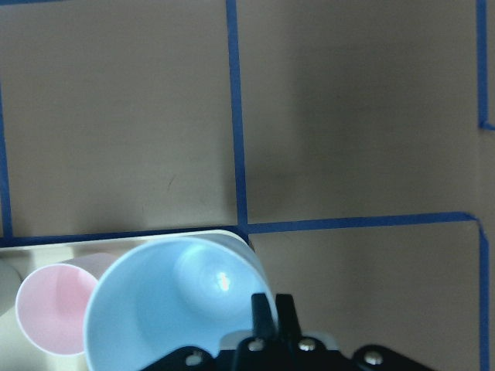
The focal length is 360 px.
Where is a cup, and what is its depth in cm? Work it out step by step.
Location: (52, 299)
Endpoints: (40, 348), (73, 259)
Size in pixels = √((73 - 40)² + (348 - 259)²) = 95 px
True size ≈ 8.4 cm
Distance = focal length × true size / size in pixels = 360 × 8.4 / 95 = 31.8 cm
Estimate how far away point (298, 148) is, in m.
0.38
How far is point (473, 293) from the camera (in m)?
0.39
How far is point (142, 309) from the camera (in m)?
0.19
